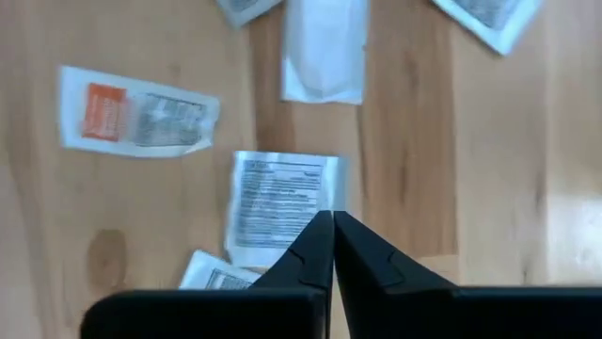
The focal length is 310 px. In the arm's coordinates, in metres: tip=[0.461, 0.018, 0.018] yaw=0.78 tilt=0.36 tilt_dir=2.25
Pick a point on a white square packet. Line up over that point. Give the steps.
White square packet: pixel (281, 203)
Spot straight below the gripper: (328, 211)
Offset right in the image ≈ -0.021 m
Offset up in the image ≈ 0.003 m
Image right, in the arm's axes = (cos(yaw), sin(yaw)) = (cos(0.78), sin(0.78)) = (0.711, 0.703)
Image up, in the arm's axes = (-sin(yaw), cos(yaw)) = (-0.703, 0.711)
Move = offset right × image right + offset up × image up = -0.021 × (0.711, 0.703) + 0.003 × (-0.703, 0.711) = (-0.017, -0.013) m
Goal = tip + move = (0.461, 0.018) + (-0.017, -0.013) = (0.444, 0.005) m
Length of the move = √((-0.017)² + (-0.013)²) = 0.021 m
Already lined up (within 0.02 m)? 0.021 ≥ 0.02, so no
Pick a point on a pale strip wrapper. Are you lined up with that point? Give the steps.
Pale strip wrapper: pixel (324, 47)
Spot straight below the gripper: (328, 211)
Offset right in the image ≈ -0.002 m
Offset up in the image ≈ 0.069 m
Image right, in the arm's axes = (cos(yaw), sin(yaw)) = (cos(0.78), sin(0.78)) = (0.711, 0.703)
Image up, in the arm's axes = (-sin(yaw), cos(yaw)) = (-0.703, 0.711)
Move = offset right × image right + offset up × image up = -0.002 × (0.711, 0.703) + 0.069 × (-0.703, 0.711) = (-0.050, 0.048) m
Goal = tip + move = (0.461, 0.018) + (-0.050, 0.048) = (0.411, 0.066) m
Length of the move = √((-0.050)² + 0.048²) = 0.069 m
Lined up (within 0.02 m)? 0.069 ≥ 0.02, so no
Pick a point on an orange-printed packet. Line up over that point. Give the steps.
Orange-printed packet: pixel (136, 111)
Spot straight below the gripper: (328, 211)
Offset right in the image ≈ -0.079 m
Offset up in the image ≈ 0.041 m
Image right, in the arm's axes = (cos(yaw), sin(yaw)) = (cos(0.78), sin(0.78)) = (0.711, 0.703)
Image up, in the arm's axes = (-sin(yaw), cos(yaw)) = (-0.703, 0.711)
Move = offset right × image right + offset up × image up = -0.079 × (0.711, 0.703) + 0.041 × (-0.703, 0.711) = (-0.085, -0.026) m
Goal = tip + move = (0.461, 0.018) + (-0.085, -0.026) = (0.376, -0.008) m
Length of the move = √((-0.085)² + (-0.026)²) = 0.089 m
Already lined up (within 0.02 m)? 0.089 ≥ 0.02, so no
